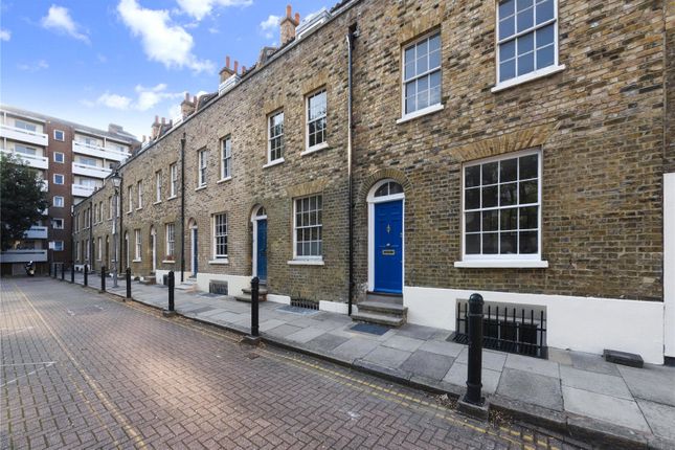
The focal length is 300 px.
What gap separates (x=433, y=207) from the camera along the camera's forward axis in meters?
6.40

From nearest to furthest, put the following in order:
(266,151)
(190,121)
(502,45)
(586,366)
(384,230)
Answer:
(586,366) → (502,45) → (384,230) → (266,151) → (190,121)

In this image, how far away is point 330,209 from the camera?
8.27m

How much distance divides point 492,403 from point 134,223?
21.6 m

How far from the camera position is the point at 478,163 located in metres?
6.01

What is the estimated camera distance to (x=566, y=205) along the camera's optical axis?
505cm

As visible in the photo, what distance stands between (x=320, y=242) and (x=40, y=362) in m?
6.15

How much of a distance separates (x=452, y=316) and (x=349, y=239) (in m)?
3.07

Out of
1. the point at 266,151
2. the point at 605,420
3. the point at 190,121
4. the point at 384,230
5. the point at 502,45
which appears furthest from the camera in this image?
the point at 190,121

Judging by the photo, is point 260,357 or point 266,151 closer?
point 260,357

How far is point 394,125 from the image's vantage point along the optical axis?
7.10m

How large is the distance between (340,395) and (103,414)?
2.78m

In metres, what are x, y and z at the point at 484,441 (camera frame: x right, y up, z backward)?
(1.44, -2.13, -2.92)

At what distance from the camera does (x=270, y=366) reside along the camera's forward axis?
190 inches

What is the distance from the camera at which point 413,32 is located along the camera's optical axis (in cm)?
680

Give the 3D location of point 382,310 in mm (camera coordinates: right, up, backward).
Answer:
(1031, -1954, -6793)

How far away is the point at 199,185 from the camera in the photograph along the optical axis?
13.6m

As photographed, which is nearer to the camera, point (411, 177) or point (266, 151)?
point (411, 177)

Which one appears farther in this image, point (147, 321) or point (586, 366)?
point (147, 321)

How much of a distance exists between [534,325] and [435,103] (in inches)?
193

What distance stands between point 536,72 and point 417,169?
2.67 m

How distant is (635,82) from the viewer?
4.57 meters

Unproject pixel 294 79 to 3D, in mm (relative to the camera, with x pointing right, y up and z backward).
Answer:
(-1369, 4657, -9461)
